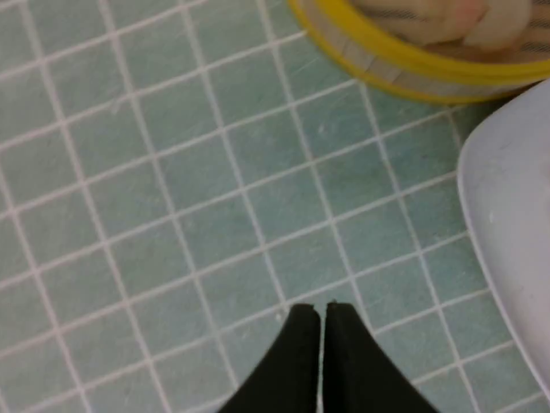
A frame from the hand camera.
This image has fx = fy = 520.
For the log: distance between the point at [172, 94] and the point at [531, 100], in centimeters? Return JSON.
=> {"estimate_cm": 22.6}
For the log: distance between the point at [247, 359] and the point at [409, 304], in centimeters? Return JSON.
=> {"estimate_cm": 11.3}
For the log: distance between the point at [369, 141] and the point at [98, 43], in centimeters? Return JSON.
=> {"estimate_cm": 18.4}
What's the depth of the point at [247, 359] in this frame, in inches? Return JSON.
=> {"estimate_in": 13.3}
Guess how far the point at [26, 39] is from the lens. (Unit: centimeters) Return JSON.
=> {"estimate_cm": 34.1}
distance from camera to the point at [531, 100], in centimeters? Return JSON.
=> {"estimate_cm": 31.3}
